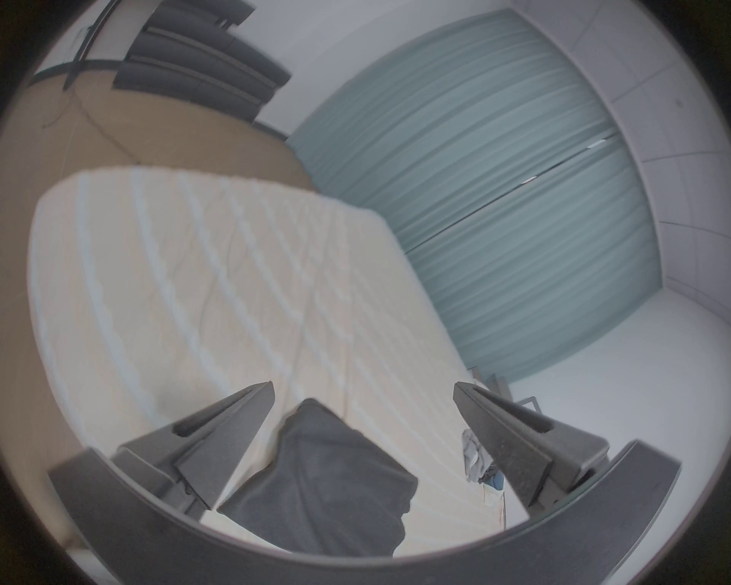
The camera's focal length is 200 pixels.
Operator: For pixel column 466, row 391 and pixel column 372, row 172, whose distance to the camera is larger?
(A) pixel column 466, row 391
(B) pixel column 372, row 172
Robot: B
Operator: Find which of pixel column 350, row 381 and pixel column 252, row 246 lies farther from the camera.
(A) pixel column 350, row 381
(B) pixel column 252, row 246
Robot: A
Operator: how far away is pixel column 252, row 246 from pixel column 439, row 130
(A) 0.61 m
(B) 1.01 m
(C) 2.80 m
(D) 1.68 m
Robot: D
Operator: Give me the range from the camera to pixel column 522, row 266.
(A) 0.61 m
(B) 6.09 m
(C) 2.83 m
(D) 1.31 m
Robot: D
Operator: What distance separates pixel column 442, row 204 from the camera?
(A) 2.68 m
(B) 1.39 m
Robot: B
